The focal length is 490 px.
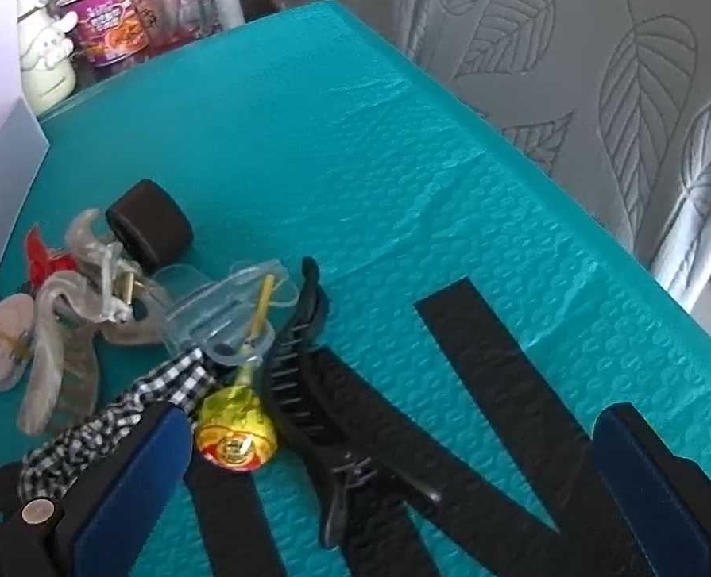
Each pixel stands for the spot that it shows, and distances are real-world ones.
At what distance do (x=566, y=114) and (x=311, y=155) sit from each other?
219 millimetres

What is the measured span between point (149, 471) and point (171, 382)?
2.97 inches

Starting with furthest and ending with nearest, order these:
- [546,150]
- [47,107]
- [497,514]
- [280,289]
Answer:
[47,107] → [546,150] → [280,289] → [497,514]

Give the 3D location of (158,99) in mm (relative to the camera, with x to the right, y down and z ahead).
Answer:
(-166, -153, 362)

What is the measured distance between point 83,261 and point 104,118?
0.773 feet

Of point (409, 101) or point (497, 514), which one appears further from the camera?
point (409, 101)

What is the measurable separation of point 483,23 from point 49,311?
424 millimetres

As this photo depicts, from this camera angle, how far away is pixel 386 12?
655 millimetres

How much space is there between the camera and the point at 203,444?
0.150 metres

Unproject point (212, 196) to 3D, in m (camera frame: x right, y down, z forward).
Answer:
(-0.081, -0.051, 0.264)

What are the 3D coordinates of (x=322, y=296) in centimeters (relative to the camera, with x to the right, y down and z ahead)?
(-1.3, 0.3, 19.9)

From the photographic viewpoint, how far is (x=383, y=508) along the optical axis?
0.143m

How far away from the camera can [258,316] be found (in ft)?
0.588

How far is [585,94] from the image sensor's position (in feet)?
1.084

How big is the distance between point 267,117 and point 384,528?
0.258 metres

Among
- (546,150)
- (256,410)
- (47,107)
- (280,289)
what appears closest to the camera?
(256,410)

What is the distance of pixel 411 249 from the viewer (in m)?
0.208

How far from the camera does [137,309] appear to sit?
0.208 m

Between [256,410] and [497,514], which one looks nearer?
[497,514]

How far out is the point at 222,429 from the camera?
14.7 centimetres

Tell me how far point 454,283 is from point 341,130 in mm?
133

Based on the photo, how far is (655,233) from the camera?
303mm

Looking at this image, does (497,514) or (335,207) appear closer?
(497,514)
